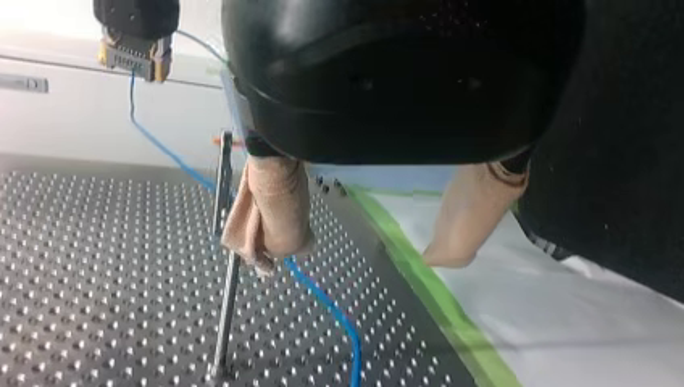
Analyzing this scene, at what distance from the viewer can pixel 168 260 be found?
453mm

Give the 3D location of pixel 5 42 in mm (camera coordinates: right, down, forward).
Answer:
(-667, -324, 952)

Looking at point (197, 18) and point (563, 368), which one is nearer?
point (563, 368)

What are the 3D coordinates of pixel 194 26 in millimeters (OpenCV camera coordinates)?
(-379, -451, 1218)

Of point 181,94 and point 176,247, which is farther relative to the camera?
point 181,94

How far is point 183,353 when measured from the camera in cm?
34.6

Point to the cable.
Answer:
(326, 303)

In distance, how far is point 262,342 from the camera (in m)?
0.375

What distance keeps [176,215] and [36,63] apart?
0.662 m

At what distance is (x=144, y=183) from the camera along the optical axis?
1.970 ft

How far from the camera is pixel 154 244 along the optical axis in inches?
18.65

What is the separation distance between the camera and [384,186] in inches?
32.28

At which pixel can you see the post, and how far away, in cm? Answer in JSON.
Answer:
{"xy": [228, 302], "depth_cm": 32.0}

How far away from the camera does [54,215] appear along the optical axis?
19.04 inches

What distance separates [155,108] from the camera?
3.511ft

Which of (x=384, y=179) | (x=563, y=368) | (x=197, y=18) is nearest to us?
(x=563, y=368)

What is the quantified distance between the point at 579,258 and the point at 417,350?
0.441 meters

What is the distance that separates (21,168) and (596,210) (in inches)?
29.44

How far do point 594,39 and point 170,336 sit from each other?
647 mm
